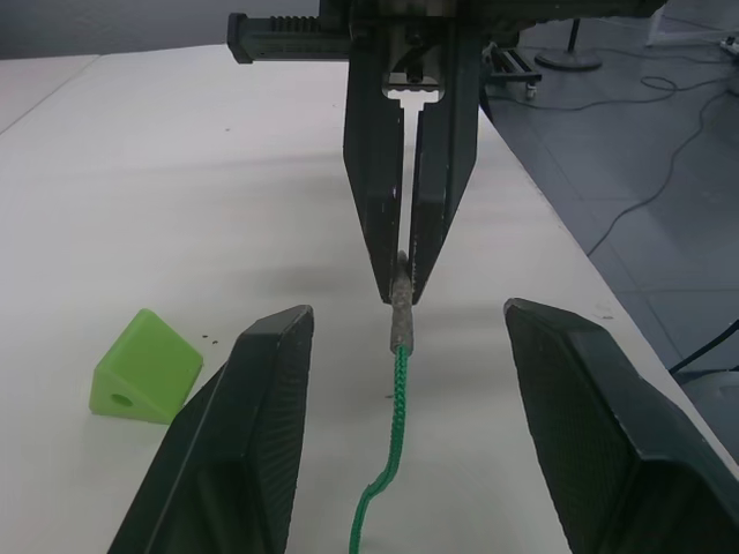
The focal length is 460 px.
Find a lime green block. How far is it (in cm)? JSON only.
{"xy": [144, 377], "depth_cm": 15.4}
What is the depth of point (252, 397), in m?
0.064
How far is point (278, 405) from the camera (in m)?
0.069
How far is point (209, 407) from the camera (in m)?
0.064
